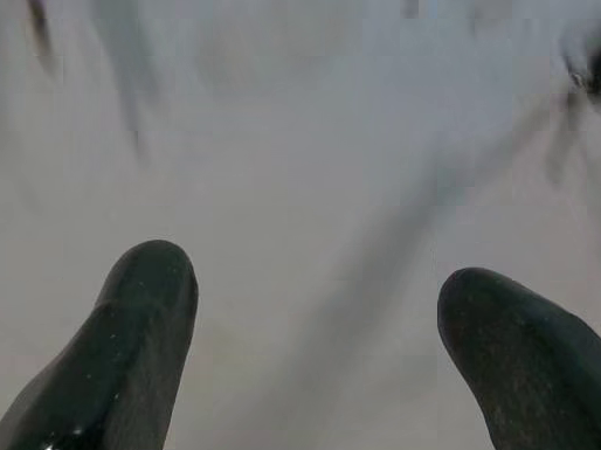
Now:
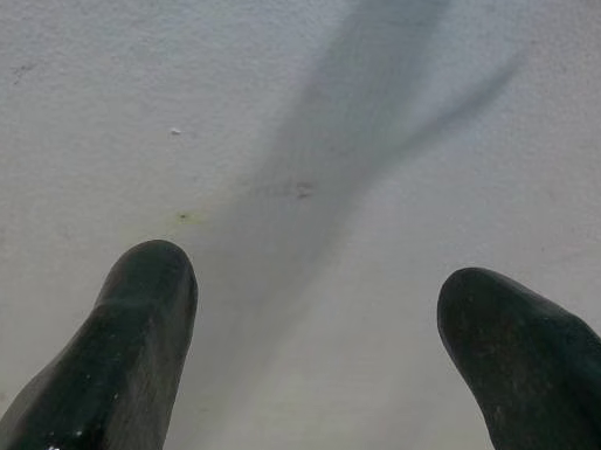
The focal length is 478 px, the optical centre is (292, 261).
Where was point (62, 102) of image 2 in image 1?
hidden
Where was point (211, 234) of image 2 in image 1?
[269, 380]
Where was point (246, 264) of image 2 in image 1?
[304, 406]
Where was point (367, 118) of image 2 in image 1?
[406, 268]
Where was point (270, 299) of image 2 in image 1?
[331, 439]
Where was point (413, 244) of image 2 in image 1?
hidden
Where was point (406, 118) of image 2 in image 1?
[443, 264]
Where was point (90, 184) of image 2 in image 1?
hidden
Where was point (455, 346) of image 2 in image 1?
on the gripper
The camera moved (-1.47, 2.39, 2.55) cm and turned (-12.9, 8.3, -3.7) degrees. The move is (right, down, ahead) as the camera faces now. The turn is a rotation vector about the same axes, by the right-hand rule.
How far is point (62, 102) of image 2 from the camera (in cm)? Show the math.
Match in image 1: hidden, so can't triangulate
Depth ≈ 24.9 cm
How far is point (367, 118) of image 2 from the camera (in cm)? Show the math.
Match in image 1: (406, 268)
Lens distortion: small
With the camera's turn undone = (406, 268) rotated by (12.9, -8.3, 3.7) degrees = (339, 165)
Disparity in y = 165 − 118 = 47 px
Pixels from centre = 165 − 261 = -96 px
Depth = (focal length × move down − pixels from centre × move ahead) ÷ disparity = (478 × 2.39 − (-96) × 2.55) ÷ 47 = (1142.42 − (-244.8)) ÷ 47 = 1387.22 ÷ 47 = 29.5 cm
